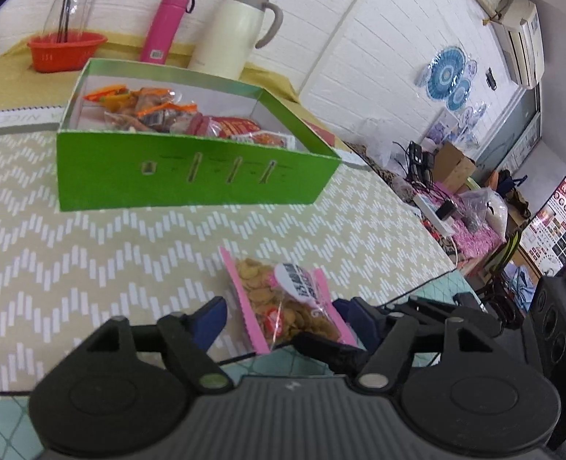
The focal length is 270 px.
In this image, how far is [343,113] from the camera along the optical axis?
938mm

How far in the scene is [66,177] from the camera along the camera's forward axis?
14.3 cm

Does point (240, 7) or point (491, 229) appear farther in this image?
point (491, 229)

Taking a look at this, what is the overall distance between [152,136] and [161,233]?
2.94 inches

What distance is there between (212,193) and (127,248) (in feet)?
0.300

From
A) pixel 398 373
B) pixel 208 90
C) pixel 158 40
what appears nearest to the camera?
pixel 398 373

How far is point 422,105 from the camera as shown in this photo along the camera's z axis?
3.530 feet

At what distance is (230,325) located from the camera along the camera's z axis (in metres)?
0.170

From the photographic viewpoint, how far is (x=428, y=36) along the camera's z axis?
0.765 m

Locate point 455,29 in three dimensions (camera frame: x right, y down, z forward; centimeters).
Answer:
(74.3, -89.3, 76.3)

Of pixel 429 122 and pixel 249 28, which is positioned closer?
pixel 249 28

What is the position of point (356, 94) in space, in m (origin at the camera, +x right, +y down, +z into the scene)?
(0.265, -0.501, 0.887)

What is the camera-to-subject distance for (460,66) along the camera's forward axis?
954mm

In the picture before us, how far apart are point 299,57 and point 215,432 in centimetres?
85.9

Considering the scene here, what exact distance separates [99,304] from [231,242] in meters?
0.120

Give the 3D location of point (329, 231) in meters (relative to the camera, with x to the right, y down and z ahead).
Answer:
(0.053, 0.002, 0.307)

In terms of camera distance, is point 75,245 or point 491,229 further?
point 491,229

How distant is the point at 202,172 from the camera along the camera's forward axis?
0.689 feet

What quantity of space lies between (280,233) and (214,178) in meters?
0.084

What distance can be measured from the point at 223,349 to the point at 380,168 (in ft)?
2.938

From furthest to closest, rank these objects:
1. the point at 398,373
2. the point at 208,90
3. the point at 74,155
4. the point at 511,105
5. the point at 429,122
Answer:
the point at 511,105 → the point at 429,122 → the point at 208,90 → the point at 74,155 → the point at 398,373

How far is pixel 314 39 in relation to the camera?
66.1 cm

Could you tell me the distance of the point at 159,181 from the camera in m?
0.195
